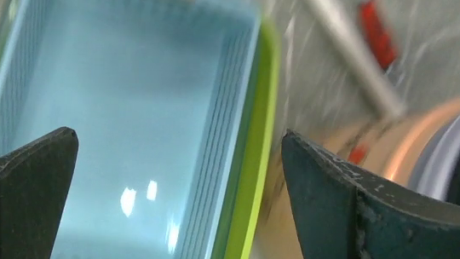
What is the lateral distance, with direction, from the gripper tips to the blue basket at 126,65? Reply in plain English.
To line the gripper up with the blue basket, it needs to move 2.7 inches left.
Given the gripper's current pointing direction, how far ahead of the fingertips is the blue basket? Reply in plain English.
Counting only the direction the gripper points, the blue basket is ahead of the jaw tips by 7.7 inches.
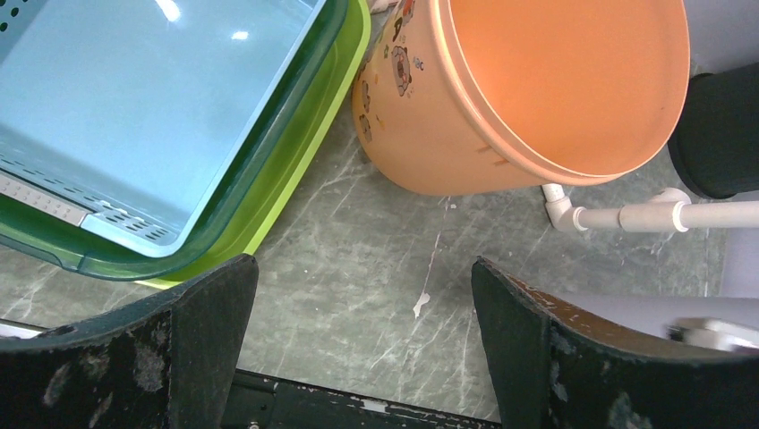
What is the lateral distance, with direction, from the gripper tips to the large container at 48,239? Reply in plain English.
To line the gripper up with the large container at 48,239, it needs to move 9.2 inches left.
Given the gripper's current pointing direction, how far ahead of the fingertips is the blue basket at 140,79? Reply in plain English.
Counting only the direction the gripper points, the blue basket is ahead of the jaw tips by 9.4 inches.
